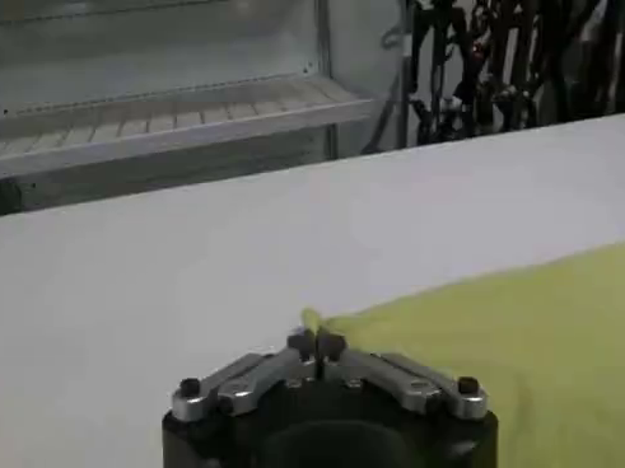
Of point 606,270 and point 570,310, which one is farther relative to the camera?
point 606,270

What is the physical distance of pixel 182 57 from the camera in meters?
1.094

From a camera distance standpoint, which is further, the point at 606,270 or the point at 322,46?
the point at 322,46

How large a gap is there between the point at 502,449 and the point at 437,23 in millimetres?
1045

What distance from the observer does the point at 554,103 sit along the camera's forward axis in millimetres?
1301

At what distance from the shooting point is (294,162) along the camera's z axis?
50.71 inches

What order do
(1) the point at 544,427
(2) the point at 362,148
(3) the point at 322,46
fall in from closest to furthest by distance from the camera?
(1) the point at 544,427 → (3) the point at 322,46 → (2) the point at 362,148

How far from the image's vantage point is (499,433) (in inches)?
6.94

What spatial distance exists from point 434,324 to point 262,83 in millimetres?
1029

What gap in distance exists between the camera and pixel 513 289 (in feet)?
0.836

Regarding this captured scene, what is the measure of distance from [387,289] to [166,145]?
69.8 cm

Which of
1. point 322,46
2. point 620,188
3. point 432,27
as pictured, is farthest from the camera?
point 322,46

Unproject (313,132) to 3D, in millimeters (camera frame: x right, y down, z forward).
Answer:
(2, -303, 1265)

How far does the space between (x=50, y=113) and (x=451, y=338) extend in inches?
44.95

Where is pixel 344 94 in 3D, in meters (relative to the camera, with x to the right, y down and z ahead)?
(0.072, -0.322, 0.981)

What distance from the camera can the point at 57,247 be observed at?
0.330 m

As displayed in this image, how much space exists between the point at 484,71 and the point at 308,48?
472 mm

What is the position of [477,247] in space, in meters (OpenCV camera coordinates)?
(0.114, 0.009, 0.296)

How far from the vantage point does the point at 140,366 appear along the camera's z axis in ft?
0.706

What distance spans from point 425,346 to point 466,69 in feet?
2.961

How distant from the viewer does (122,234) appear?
34.2 centimetres

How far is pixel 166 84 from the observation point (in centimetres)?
111.0
